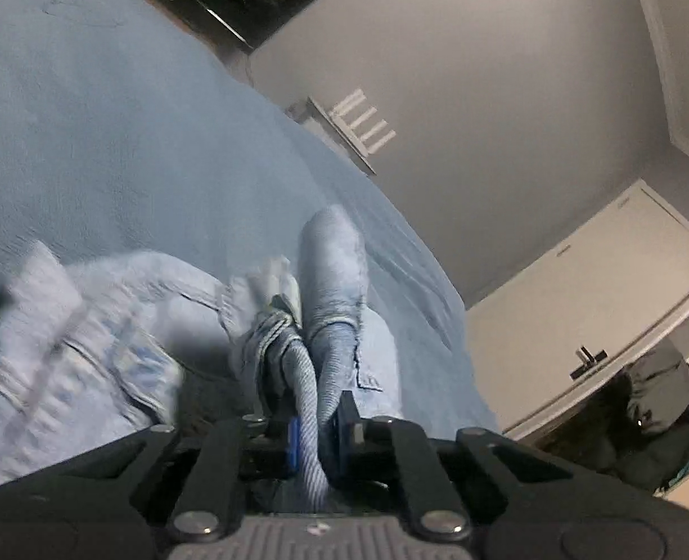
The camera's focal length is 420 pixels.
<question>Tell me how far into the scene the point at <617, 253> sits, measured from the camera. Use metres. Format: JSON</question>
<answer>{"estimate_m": 2.29}</answer>
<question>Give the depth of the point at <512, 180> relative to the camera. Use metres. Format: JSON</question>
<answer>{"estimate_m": 2.25}</answer>
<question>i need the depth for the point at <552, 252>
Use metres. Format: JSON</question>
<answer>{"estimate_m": 2.64}</answer>
